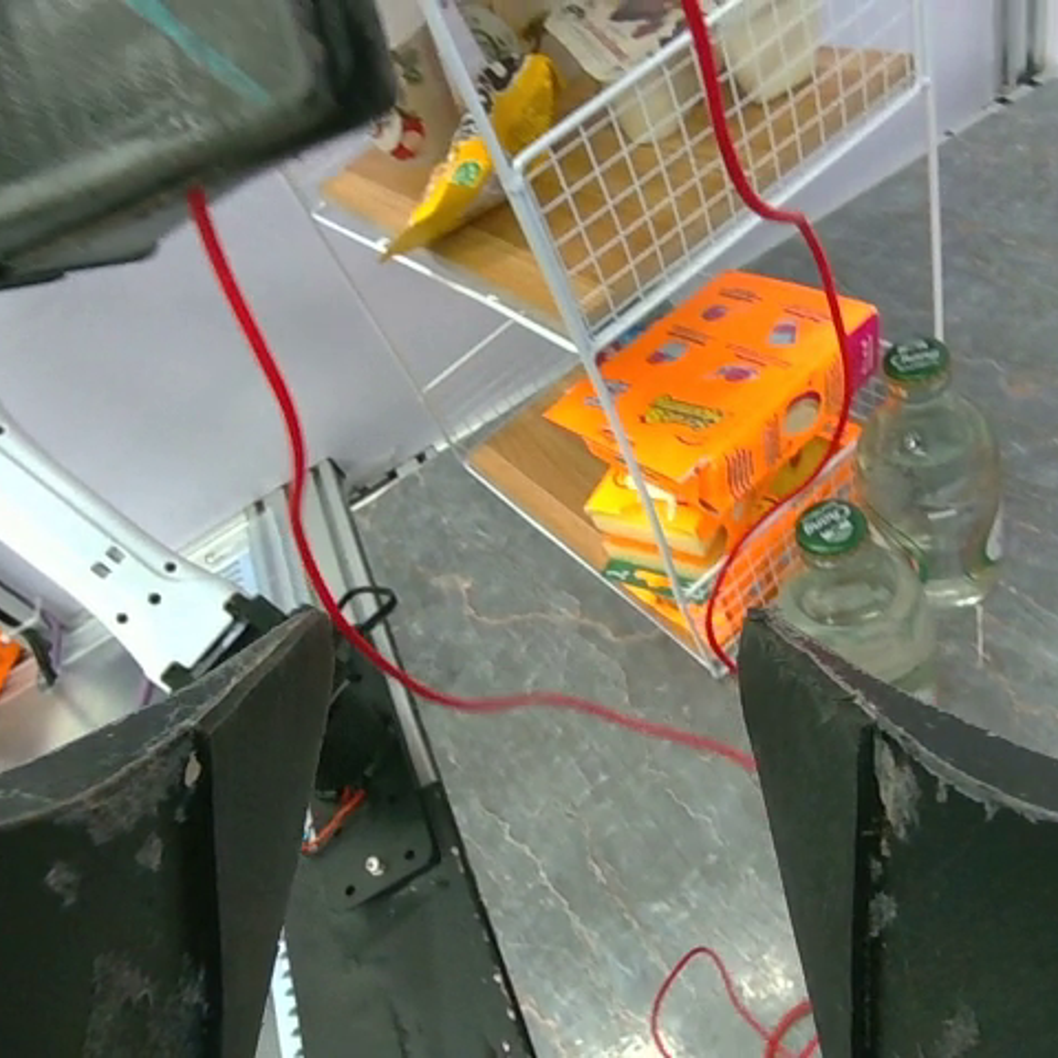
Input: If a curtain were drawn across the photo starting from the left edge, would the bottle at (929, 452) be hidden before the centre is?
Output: no
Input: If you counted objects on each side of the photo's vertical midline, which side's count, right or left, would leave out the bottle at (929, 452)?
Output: left
